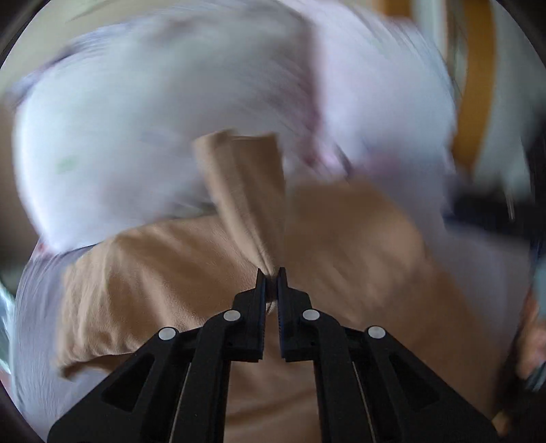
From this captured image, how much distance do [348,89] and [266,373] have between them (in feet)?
1.20

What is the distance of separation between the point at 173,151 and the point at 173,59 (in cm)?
10.4

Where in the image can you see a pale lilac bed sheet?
(37, 306)

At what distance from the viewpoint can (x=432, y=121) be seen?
0.29 m

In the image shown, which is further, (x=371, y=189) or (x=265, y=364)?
(x=371, y=189)

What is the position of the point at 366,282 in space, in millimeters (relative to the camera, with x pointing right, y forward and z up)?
(95, 191, -59)

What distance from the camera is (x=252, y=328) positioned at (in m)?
0.07

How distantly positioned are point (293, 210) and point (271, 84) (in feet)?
0.53

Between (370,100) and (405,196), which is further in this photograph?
(405,196)

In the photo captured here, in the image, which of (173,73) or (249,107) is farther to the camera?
(249,107)

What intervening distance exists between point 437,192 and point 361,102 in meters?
0.25

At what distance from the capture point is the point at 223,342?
0.208ft

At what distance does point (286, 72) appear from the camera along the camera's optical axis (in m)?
0.22

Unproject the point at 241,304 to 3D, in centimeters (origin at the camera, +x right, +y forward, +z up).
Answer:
(-1.3, 8.8, -3.6)

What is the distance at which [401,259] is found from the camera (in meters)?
0.21

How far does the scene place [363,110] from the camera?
0.899 feet

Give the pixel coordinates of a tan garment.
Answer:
(171, 283)

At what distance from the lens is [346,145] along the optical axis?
0.31 metres

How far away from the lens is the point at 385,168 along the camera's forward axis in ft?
1.21
